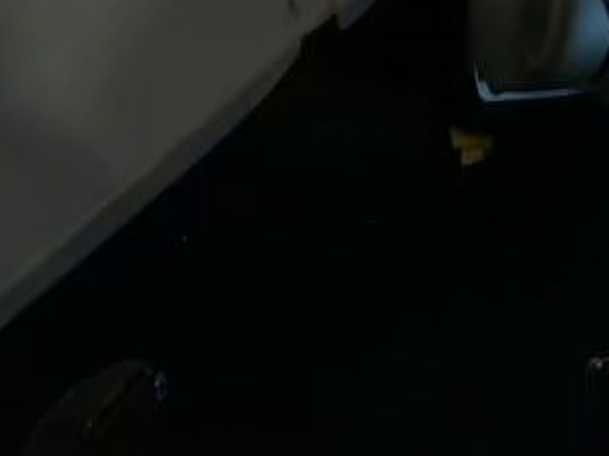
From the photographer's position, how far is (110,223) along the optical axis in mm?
513

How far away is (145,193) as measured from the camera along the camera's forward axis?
1.676 feet

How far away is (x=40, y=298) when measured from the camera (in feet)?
1.701

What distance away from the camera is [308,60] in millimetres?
499

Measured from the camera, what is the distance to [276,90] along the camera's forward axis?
502 millimetres

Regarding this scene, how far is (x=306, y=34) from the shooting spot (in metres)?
0.498

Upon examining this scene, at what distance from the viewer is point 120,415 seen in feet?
0.302

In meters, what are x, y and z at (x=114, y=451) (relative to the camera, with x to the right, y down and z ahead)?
(-0.021, 0.025, 0.089)

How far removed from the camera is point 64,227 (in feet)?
1.684

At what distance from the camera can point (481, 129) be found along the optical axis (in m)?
0.491

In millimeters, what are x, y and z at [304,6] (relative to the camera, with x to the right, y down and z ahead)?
(0, -132, 496)
